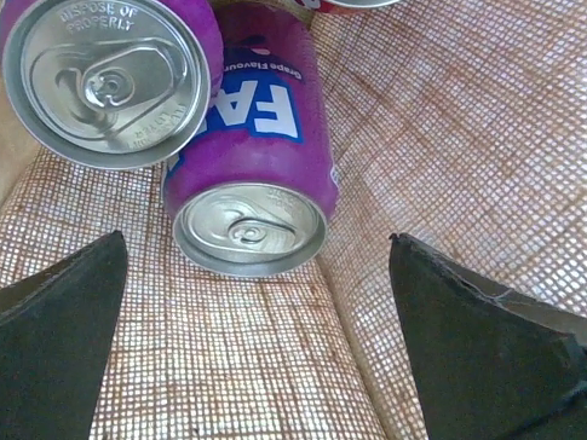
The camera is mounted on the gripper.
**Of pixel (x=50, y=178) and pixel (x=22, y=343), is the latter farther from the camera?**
No.

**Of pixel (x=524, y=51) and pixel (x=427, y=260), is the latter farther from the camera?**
No.

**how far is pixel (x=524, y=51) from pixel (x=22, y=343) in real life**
Looks like 15.6 cm.

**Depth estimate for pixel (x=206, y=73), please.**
Roughly 12.3 cm.

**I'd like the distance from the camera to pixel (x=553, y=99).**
Roughly 13.8 cm from the viewpoint.

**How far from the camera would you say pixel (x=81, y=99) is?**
Depth: 11.8 cm.

